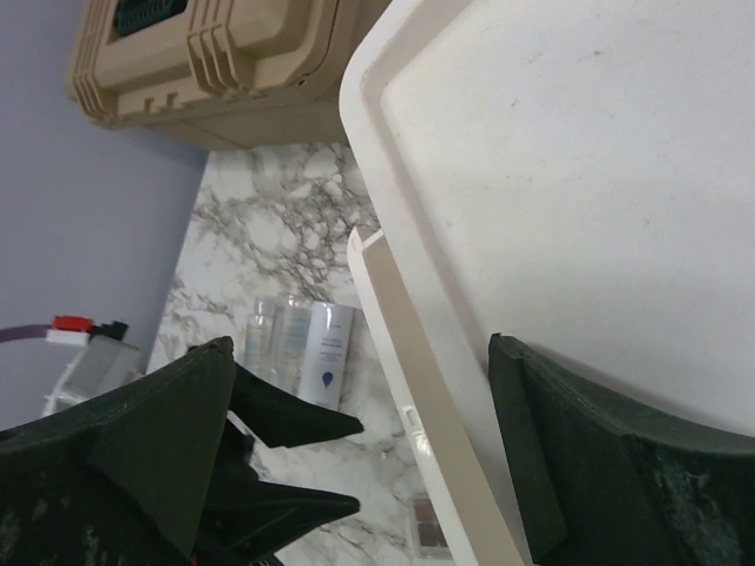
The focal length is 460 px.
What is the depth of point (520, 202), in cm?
15.7
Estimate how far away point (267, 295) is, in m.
0.61
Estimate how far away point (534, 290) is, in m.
0.15
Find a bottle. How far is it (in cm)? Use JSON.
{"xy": [323, 366], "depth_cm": 47.8}
